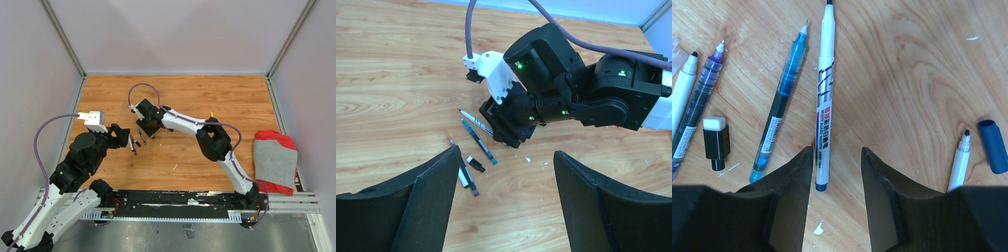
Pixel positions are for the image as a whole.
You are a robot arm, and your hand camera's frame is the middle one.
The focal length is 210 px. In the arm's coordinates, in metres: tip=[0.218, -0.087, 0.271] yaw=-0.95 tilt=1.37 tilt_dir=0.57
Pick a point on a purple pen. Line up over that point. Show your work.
Purple pen: pixel (467, 176)
Going straight down, the gripper lands at: (468, 202)
Offset right in the image ≈ -0.010 m
Offset up in the image ≈ 0.046 m
Image right, in the arm's axes = (cos(yaw), sin(yaw)) = (cos(-0.95), sin(-0.95)) = (0.582, -0.813)
Image up, in the arm's axes = (-sin(yaw), cos(yaw)) = (0.813, 0.582)
Move = offset right * image right + offset up * image up = -0.010 * (0.582, -0.813) + 0.046 * (0.813, 0.582) = (0.032, 0.035) m
Goal = tip + move = (0.218, -0.087) + (0.032, 0.035) = (0.250, -0.052) m
Distance to move = sqrt(0.032^2 + 0.035^2) = 0.047 m
Lined up before the move (within 0.02 m)? 0.047 >= 0.02, so no
